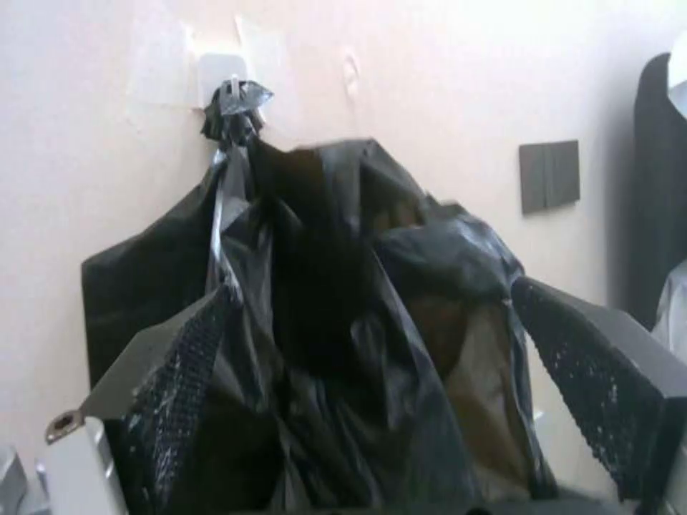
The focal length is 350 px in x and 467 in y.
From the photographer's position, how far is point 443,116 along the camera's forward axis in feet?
1.608

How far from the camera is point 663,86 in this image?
0.653 m

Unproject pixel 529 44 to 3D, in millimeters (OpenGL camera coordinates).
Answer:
(311, 271, -574)

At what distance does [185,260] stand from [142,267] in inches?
1.26

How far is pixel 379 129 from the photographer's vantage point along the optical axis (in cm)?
44.2

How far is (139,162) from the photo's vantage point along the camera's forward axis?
0.322 m

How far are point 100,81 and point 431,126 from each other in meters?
0.382

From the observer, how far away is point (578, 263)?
66.9 centimetres

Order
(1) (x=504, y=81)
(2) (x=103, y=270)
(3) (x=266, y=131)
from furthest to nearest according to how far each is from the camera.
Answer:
(1) (x=504, y=81) → (3) (x=266, y=131) → (2) (x=103, y=270)

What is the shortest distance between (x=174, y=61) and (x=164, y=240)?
0.459 feet

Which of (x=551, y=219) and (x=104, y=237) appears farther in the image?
(x=551, y=219)

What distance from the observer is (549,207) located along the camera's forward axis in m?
0.609

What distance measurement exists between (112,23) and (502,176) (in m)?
0.524

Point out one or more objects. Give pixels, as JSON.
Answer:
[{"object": "bag", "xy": [344, 300]}]

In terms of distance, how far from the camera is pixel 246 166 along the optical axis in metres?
0.318

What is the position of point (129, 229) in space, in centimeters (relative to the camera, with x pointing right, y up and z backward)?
(-19.8, 2.2, -32.1)

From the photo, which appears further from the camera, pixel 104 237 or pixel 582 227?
pixel 582 227

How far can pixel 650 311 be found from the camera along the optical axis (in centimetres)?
67.9
